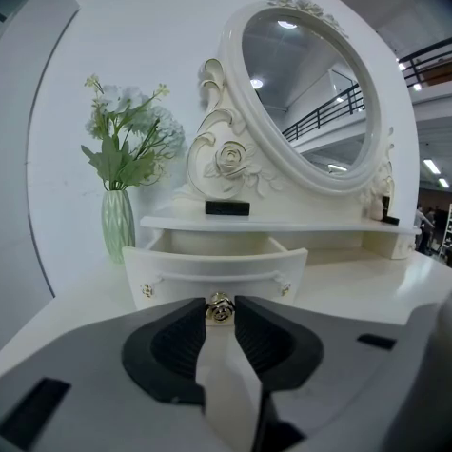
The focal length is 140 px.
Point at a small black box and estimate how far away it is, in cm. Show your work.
Position in the image: (226, 206)
Edges: (205, 209), (249, 209)
Size in the image = 249 - 205 = 44 px
Actual size ~ 6.4 cm
Distance from the camera = focal length * actual size / size in the image = 140 * 6.4 / 44 = 20.4 cm
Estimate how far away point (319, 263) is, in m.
0.25
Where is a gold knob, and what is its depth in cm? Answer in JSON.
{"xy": [219, 308], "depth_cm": 9.9}
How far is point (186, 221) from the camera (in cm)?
16.1
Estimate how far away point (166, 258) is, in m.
0.11
